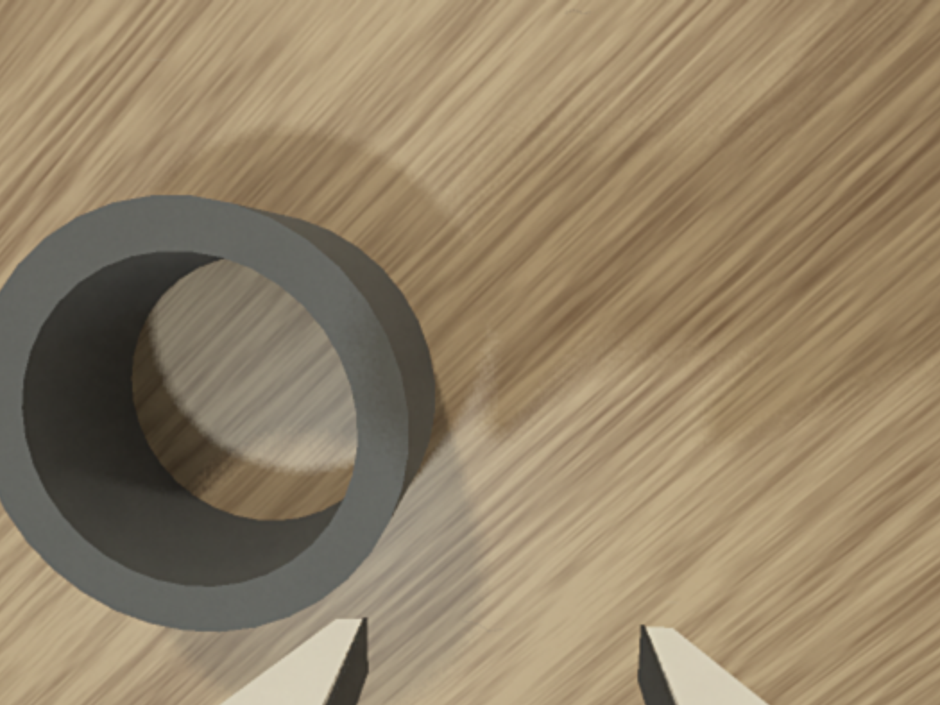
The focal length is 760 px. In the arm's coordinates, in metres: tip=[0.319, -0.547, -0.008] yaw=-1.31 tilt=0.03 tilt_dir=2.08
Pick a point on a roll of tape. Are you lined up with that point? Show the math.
Roll of tape: pixel (101, 451)
Going straight down, the gripper lands at: (512, 512)
Gap right in the image ≈ -0.106 m
Gap up in the image ≈ 0.020 m
Image right, in the arm's axes = (cos(yaw), sin(yaw)) = (cos(-1.31), sin(-1.31)) = (0.258, -0.966)
Image up, in the arm's axes = (-sin(yaw), cos(yaw)) = (0.966, 0.258)
Move = gap right × image right + gap up × image up = -0.106 × (0.258, -0.966) + 0.020 × (0.966, 0.258) = (-0.008, 0.108) m
Goal = tip + move = (0.319, -0.547) + (-0.008, 0.108) = (0.311, -0.439) m
Distance to move = √((-0.008)² + 0.108²) = 0.108 m
Lined up (within 0.02 m)? 0.108 ≥ 0.02, so no
